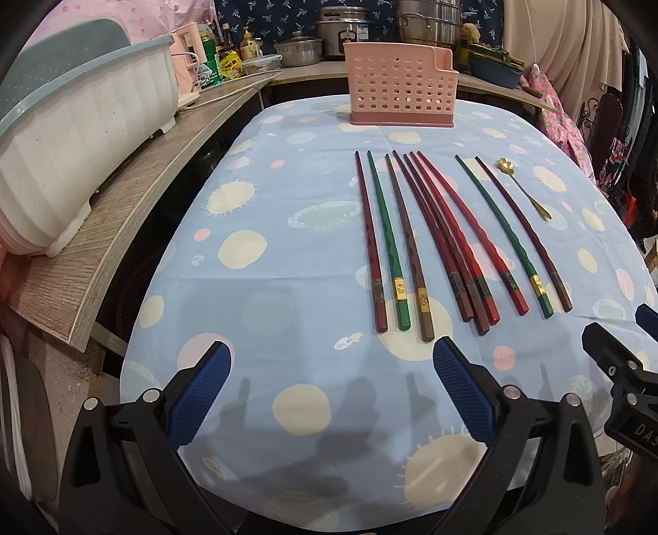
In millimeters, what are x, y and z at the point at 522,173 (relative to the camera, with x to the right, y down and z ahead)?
(275, -133, 266)

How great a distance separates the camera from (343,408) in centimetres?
13.5

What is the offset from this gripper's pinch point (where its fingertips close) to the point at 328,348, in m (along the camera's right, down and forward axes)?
(-0.001, 0.019, 0.031)

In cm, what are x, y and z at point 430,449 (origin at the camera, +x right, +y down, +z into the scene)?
(5.9, 10.8, 11.2)

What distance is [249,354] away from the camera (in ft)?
0.531

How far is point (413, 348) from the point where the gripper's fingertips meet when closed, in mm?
63

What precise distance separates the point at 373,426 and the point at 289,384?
5.9cm

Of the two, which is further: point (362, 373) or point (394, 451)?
point (362, 373)

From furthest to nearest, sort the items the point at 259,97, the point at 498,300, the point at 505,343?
the point at 259,97 → the point at 498,300 → the point at 505,343

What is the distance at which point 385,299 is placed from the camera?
0.180 m

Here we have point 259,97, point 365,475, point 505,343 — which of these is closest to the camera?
point 365,475

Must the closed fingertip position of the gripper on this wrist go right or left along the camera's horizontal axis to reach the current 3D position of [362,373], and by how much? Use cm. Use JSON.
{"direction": "right", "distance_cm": 2.1}

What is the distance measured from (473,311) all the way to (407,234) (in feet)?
0.286

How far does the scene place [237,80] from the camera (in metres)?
0.566

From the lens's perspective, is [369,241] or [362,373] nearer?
[362,373]

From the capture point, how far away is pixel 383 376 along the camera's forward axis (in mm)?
146

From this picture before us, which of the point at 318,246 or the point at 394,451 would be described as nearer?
the point at 394,451

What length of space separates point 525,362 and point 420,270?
0.112m

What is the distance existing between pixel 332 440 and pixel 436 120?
460 mm

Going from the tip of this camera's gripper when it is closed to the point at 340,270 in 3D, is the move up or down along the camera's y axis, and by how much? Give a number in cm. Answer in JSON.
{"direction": "up", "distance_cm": 3.2}

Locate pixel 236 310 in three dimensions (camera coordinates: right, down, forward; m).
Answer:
(-0.073, 0.034, 0.185)

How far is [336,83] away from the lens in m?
0.630

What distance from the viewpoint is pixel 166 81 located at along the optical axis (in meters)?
0.262

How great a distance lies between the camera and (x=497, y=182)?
25.2cm

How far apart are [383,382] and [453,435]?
0.059 metres

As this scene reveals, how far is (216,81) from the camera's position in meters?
0.648

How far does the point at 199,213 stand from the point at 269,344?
0.191 meters
